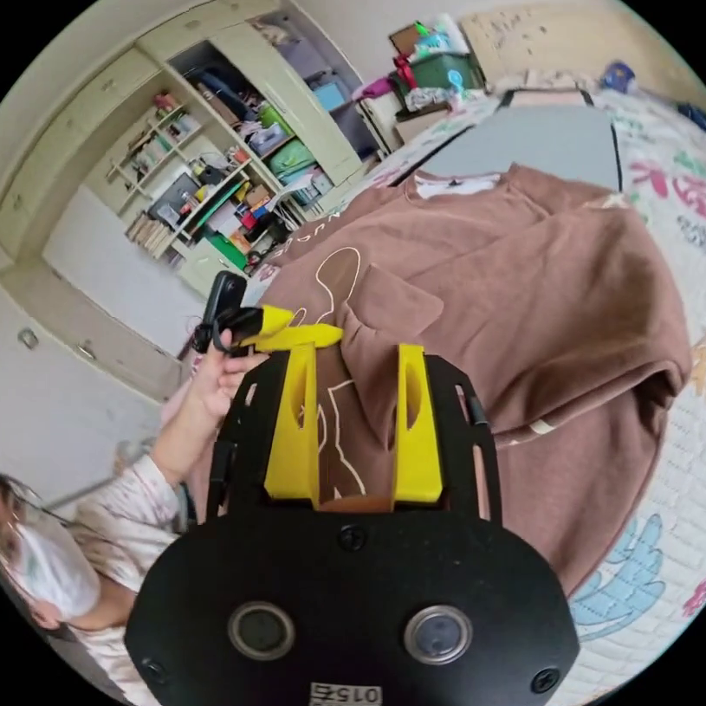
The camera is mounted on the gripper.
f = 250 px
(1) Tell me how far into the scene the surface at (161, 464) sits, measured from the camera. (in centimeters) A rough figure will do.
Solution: I'd estimate 41 centimeters.
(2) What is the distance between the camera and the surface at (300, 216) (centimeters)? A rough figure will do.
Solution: The depth is 266 centimeters.
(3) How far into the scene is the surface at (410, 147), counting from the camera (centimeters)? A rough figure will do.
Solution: Depth: 93 centimeters.
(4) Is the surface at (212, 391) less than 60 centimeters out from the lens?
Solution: Yes
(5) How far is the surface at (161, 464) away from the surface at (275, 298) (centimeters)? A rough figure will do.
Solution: I get 48 centimeters.
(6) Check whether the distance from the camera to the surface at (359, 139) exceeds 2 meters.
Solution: Yes
